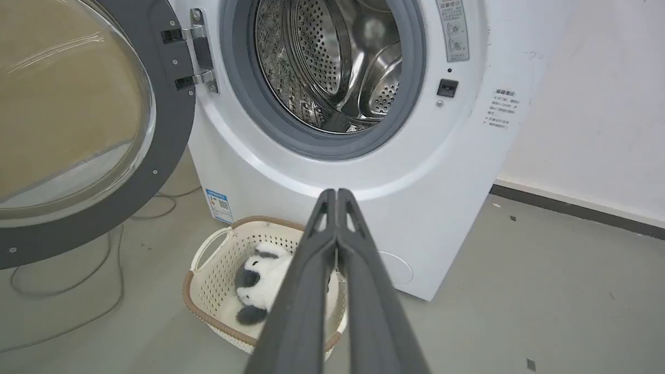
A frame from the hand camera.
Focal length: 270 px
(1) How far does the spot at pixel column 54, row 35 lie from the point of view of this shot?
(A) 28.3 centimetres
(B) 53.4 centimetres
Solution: (A)
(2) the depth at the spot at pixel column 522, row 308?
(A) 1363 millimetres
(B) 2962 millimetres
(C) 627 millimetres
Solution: (C)
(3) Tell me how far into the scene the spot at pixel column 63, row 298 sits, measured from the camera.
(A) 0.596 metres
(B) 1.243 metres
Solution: (A)
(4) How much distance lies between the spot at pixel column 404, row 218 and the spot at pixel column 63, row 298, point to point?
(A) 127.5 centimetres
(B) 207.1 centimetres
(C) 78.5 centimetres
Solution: (C)
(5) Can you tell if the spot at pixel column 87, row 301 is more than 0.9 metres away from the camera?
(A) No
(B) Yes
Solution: (A)
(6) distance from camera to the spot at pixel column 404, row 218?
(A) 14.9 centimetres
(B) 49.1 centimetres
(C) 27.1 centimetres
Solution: (B)
